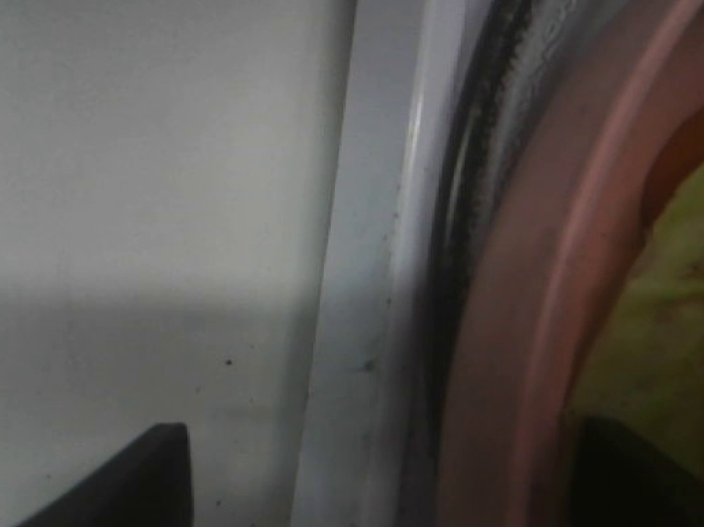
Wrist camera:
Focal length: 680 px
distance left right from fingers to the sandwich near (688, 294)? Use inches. 2.0 in right
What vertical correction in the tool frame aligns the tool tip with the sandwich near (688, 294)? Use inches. 1.2 in up
